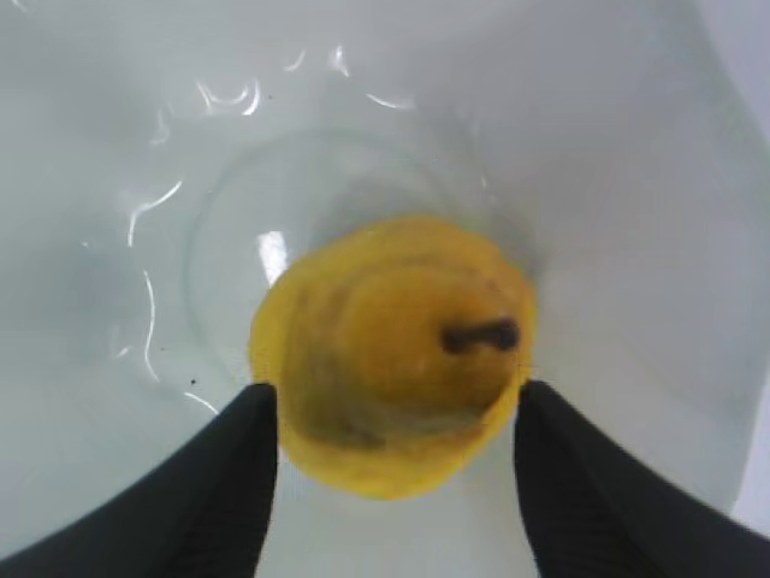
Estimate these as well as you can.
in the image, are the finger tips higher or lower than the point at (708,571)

higher

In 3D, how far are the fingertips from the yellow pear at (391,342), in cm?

2.0

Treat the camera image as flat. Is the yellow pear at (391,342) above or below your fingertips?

above

